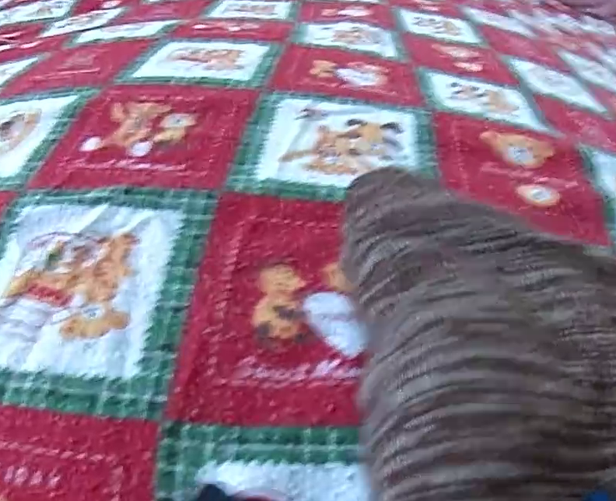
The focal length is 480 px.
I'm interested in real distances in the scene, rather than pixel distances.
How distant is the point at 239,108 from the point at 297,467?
0.189 m

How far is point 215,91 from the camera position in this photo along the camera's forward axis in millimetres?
260

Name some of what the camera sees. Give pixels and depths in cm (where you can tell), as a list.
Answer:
- red-and-green teddy-bear quilt (110, 313): 14.7 cm
- brown striped garment (537, 422)

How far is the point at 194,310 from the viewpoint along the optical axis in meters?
0.151

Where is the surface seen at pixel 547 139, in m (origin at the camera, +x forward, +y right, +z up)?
(0.274, 0.147, 0.078)

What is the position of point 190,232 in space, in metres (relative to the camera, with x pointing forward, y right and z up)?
(0.176, -0.044, 0.008)

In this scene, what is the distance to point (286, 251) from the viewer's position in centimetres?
17.4

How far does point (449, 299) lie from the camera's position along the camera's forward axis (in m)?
0.111

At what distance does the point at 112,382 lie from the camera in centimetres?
13.0

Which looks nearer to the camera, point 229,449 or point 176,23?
point 229,449

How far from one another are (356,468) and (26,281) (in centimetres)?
13.4

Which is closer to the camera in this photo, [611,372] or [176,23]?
[611,372]

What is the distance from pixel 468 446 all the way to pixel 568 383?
0.102 feet

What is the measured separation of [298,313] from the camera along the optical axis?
15.4cm

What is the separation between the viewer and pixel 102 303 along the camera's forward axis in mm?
150

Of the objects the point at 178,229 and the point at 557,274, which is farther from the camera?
the point at 178,229

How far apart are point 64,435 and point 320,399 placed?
0.251ft

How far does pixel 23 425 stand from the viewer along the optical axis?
117mm
